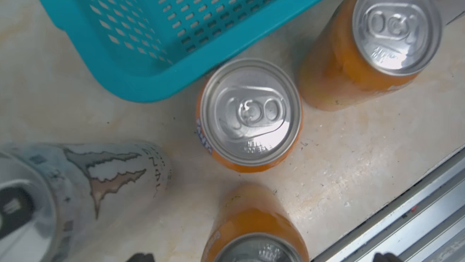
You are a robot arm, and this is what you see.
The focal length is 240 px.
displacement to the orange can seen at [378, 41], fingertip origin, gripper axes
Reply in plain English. 68 mm right, 66 mm up and 73 mm forward from the fingertips.
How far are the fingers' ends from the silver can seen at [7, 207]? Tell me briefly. About 95 mm.
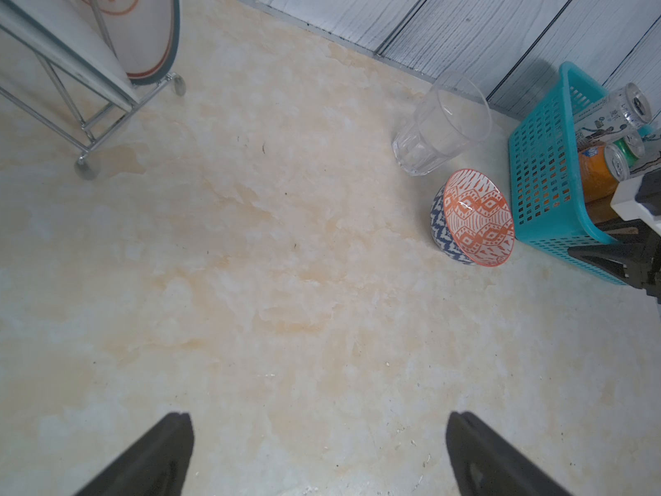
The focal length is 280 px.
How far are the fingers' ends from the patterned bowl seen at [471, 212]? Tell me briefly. About 349 mm.
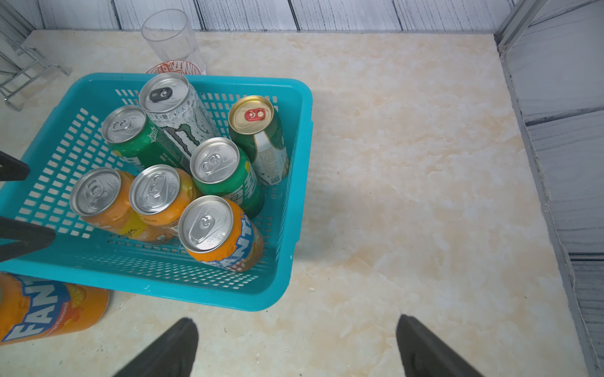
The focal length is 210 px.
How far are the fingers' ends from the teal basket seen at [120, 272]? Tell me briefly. About 218 mm.
